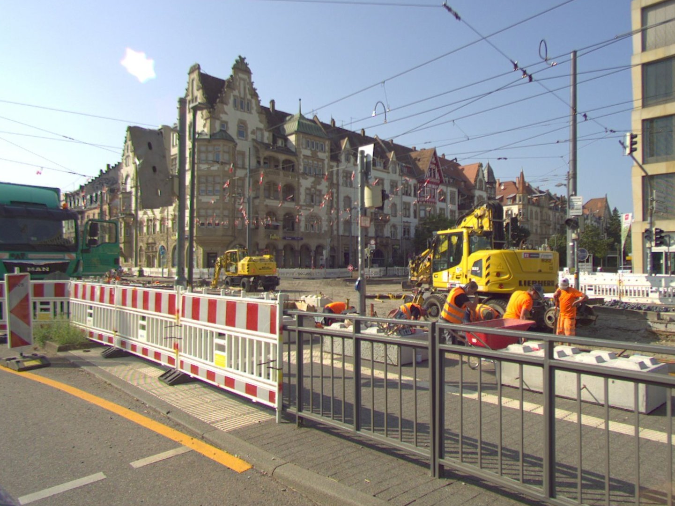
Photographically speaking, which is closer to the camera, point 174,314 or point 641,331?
point 174,314

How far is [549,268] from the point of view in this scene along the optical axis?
501 inches

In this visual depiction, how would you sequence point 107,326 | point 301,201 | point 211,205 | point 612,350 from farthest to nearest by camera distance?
point 301,201 > point 211,205 > point 612,350 > point 107,326

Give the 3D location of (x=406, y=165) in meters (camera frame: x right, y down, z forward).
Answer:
(11.55, -14.11, 77.56)

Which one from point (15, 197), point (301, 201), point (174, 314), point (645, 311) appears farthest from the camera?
point (301, 201)

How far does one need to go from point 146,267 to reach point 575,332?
65021mm

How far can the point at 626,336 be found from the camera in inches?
503

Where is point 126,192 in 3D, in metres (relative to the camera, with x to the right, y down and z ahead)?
(-32.04, -8.97, 72.52)

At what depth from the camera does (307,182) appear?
197 feet

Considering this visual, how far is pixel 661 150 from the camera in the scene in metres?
29.9

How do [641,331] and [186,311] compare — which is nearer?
[186,311]

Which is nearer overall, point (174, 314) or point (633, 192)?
point (174, 314)

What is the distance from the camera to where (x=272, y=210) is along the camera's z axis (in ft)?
185

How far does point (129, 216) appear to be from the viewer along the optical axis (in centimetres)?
6920

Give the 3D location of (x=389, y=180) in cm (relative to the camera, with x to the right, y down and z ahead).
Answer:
(832, -1121, 7439)

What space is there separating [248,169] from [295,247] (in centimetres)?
1265

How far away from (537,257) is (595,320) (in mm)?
2233

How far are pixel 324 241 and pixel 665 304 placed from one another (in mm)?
48433

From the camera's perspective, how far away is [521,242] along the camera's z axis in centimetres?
1271

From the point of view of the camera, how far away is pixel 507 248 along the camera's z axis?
1254 cm

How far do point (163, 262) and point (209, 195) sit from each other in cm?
1588

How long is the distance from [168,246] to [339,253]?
2258 centimetres

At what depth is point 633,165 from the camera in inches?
1216
